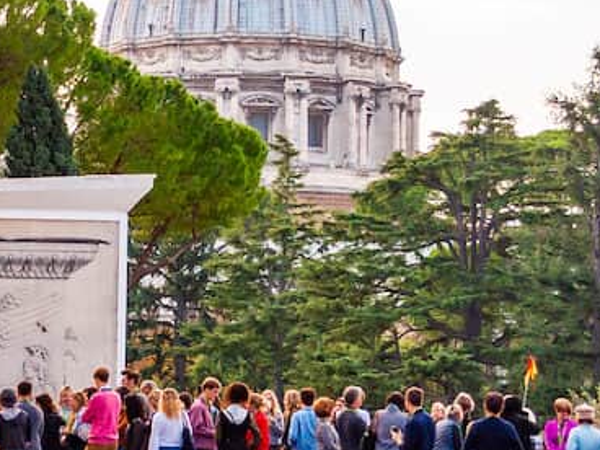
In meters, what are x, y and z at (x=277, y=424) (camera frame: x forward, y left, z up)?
(23.63, 0.23, -2.10)

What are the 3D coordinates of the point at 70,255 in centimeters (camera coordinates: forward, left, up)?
(2993, 307, -41)

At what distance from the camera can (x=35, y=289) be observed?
29778mm

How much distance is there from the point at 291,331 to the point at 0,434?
51.4 m

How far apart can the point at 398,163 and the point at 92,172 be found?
50.0 feet

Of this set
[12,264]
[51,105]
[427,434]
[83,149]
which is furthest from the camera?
[83,149]

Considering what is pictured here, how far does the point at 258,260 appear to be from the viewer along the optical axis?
7573cm

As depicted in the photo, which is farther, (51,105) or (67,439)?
(51,105)

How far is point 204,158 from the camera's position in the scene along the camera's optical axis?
58.7 meters

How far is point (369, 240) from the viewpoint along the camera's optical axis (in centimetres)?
6756

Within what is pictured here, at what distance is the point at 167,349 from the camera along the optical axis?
7843cm

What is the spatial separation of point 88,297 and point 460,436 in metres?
12.0

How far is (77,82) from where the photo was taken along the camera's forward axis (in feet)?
175

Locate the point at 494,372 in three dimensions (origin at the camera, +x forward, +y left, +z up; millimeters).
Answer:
(66922, -5758, -4372)

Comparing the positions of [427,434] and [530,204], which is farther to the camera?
[530,204]

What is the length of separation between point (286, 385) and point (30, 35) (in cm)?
2822

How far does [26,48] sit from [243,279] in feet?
97.8

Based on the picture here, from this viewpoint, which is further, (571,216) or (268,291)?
(268,291)

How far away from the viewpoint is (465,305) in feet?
213

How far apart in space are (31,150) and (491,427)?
27.4m

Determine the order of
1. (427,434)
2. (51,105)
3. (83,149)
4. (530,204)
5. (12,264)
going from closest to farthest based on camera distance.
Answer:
1. (427,434)
2. (12,264)
3. (51,105)
4. (83,149)
5. (530,204)

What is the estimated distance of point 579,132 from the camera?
6180 centimetres

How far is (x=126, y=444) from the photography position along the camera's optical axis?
19.8 metres
